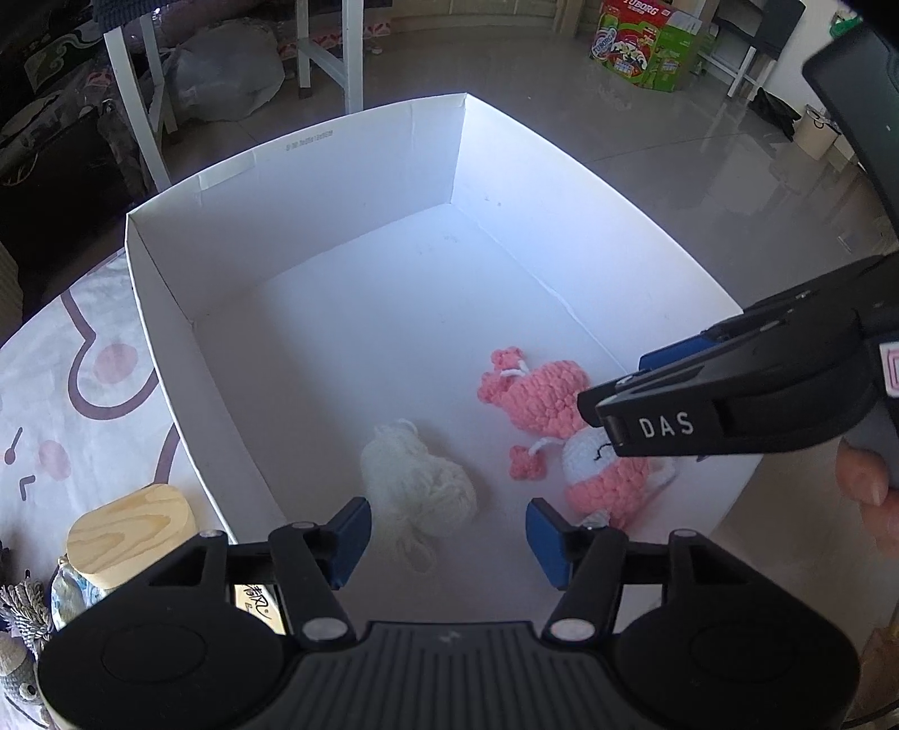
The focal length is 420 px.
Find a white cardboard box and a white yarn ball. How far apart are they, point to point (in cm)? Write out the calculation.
White cardboard box: pixel (336, 186), depth ≈ 26.8 cm
White yarn ball: pixel (416, 482), depth ≈ 20.3 cm
Difference in the image plane ≈ 21.0 cm
Depth difference = 26.8 - 20.3 = 6.5 cm
Straight-line distance = √(difference in the image plane² + depth difference²) = √(21.0² + 6.5²) = 22.0 cm
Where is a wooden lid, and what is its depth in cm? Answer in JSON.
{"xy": [130, 528], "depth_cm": 18.4}
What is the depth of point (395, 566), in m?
0.224
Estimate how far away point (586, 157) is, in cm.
71.7
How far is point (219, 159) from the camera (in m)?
0.625
